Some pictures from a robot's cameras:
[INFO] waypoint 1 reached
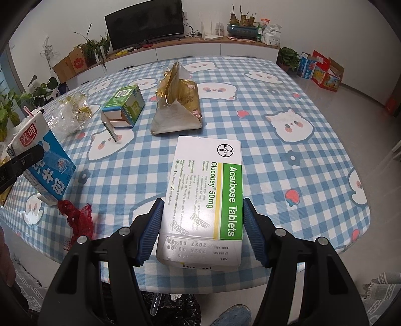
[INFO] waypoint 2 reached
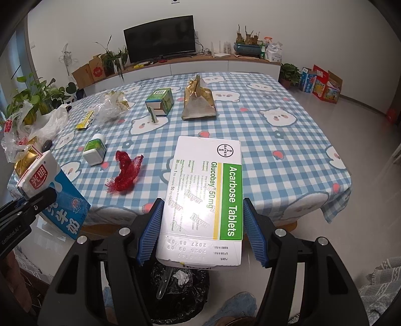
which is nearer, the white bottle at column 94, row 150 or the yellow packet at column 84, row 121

white bottle

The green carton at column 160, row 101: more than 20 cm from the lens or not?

Yes.

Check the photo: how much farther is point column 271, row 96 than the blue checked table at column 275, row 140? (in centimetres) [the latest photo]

13.3

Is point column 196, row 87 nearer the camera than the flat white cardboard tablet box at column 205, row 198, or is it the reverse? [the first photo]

flat white cardboard tablet box at column 205, row 198

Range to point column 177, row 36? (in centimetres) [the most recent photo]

113.7

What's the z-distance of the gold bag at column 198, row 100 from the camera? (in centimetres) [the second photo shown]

31.4

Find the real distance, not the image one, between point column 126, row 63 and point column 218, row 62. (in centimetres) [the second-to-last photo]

119.0

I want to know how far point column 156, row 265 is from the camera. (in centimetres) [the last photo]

51.6

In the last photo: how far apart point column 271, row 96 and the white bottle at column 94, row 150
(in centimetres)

51.2

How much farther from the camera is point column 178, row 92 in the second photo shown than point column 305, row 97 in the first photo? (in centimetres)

15.6

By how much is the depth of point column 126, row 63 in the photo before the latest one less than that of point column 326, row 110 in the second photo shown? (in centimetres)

23.5

